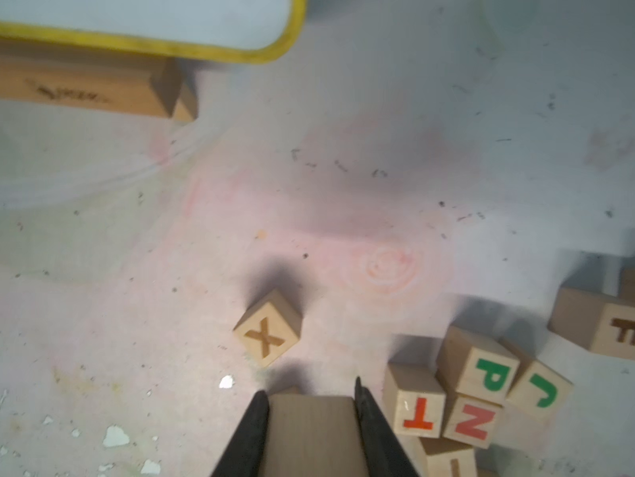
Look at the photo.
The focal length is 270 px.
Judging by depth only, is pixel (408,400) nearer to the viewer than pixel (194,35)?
no
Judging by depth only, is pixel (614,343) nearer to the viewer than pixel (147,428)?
yes
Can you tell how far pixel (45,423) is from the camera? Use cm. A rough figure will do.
19 cm
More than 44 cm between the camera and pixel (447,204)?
no
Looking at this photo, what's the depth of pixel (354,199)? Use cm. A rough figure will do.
18 cm
